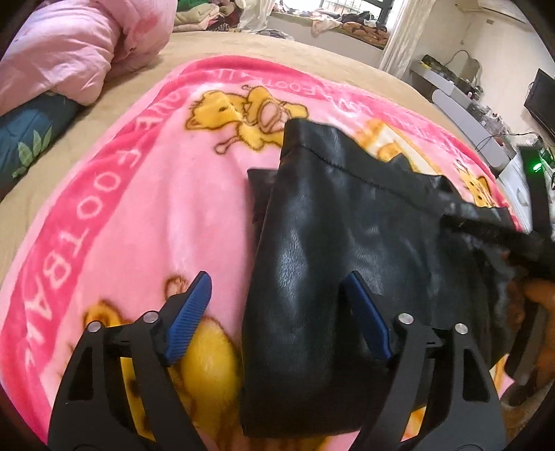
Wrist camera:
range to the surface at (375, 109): 43.4cm
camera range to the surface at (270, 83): 38.8cm
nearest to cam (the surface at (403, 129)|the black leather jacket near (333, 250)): the black leather jacket near (333, 250)
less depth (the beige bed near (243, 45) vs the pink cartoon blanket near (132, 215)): the pink cartoon blanket
